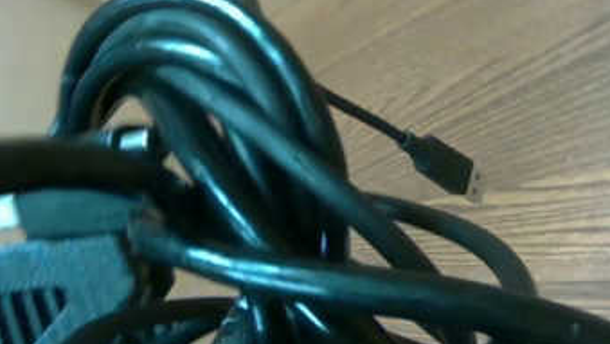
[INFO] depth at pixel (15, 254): 4.6 in.
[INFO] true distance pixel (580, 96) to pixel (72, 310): 15.4 in.
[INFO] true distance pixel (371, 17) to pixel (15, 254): 24.1 in.
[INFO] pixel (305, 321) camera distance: 3.3 in.
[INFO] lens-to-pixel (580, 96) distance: 16.1 in.
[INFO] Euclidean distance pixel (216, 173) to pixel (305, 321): 1.1 in.
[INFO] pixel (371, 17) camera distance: 26.7 in.
